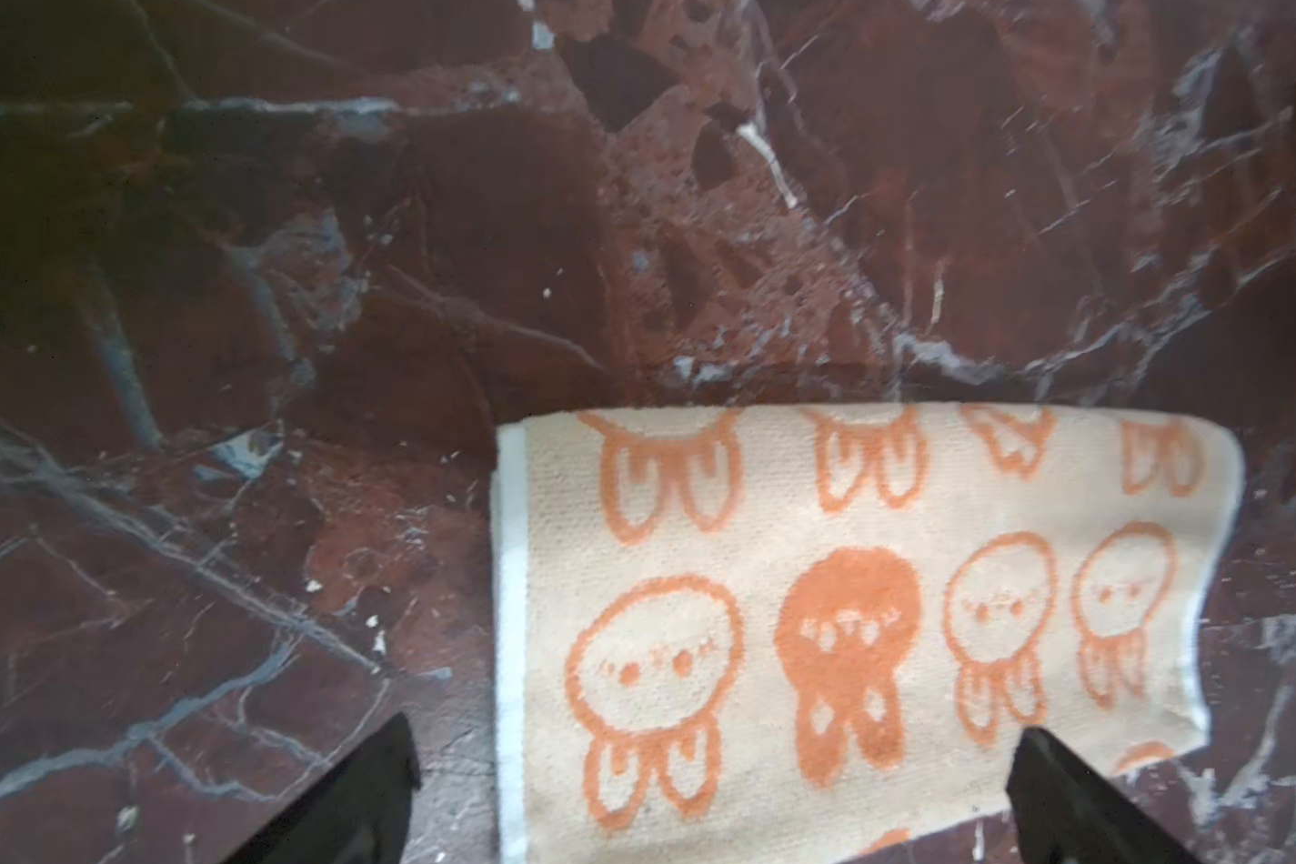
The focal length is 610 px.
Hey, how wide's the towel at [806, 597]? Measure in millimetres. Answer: 128 millimetres
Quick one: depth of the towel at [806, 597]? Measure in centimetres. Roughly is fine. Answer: 18 centimetres
